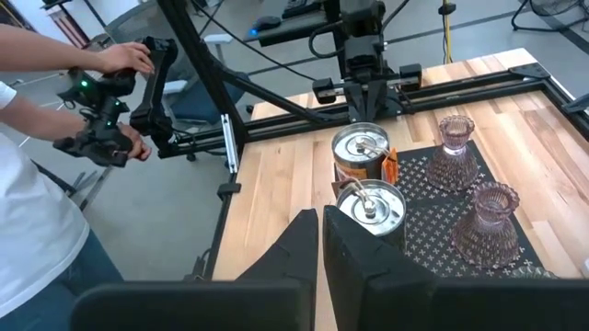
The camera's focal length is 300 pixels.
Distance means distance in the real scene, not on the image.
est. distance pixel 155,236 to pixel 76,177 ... 1.36 m
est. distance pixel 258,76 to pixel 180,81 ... 1.14 m
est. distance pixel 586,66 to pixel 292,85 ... 1.94 m
